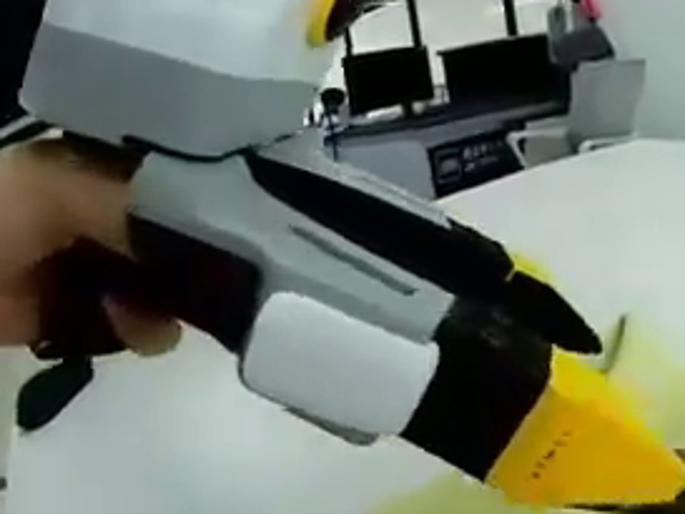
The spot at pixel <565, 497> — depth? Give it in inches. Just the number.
3.6

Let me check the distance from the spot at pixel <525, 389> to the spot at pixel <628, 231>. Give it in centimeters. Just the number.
43.8

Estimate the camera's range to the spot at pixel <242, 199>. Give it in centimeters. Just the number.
10.4

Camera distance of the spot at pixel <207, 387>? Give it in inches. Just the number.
14.8

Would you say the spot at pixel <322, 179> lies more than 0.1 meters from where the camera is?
yes

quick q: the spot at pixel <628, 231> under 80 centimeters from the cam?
yes

